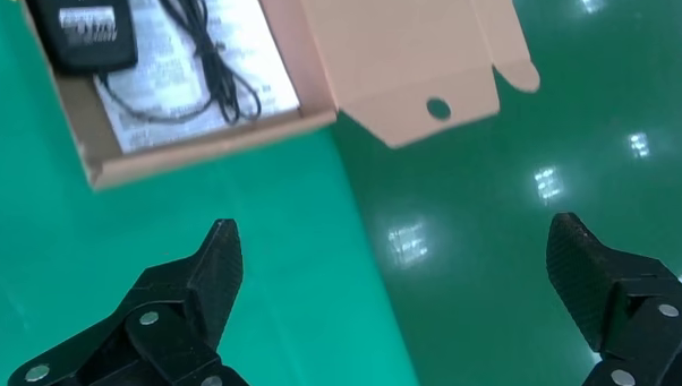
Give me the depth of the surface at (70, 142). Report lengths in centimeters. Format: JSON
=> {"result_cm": 34.0}
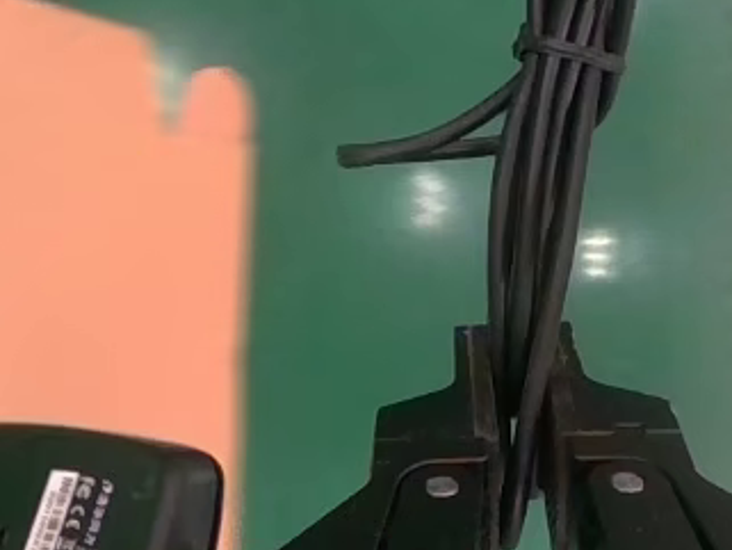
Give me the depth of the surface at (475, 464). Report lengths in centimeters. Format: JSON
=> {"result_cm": 11.9}
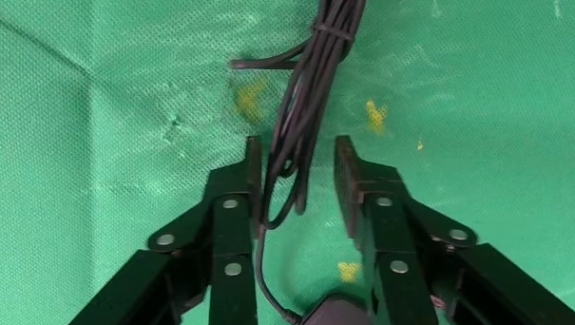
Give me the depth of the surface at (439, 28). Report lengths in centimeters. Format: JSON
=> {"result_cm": 16.5}
